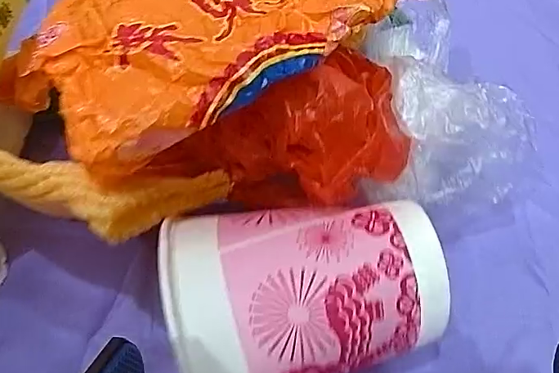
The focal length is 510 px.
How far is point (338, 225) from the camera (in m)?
0.157
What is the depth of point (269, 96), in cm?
15.4
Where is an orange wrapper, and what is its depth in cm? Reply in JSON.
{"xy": [218, 29], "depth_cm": 14.8}
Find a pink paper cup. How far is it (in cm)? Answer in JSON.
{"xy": [307, 303], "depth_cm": 14.0}
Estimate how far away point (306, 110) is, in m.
0.146
